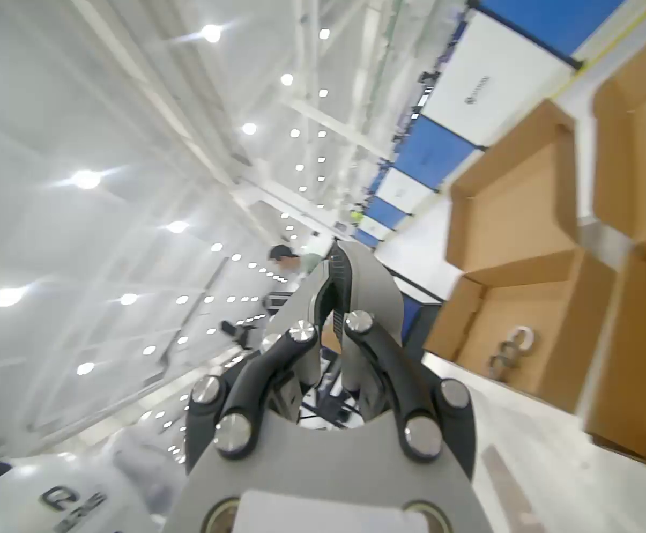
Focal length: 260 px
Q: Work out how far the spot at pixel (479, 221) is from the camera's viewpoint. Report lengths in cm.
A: 60.9 cm
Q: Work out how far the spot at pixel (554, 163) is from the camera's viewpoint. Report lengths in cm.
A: 38.3 cm
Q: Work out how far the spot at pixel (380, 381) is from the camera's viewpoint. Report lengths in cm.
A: 7.4 cm
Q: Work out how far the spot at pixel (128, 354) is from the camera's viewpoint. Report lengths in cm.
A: 500.2 cm
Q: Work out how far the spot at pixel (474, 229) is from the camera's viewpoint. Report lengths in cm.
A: 62.3 cm
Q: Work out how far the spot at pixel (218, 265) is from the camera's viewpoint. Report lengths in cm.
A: 630.5 cm
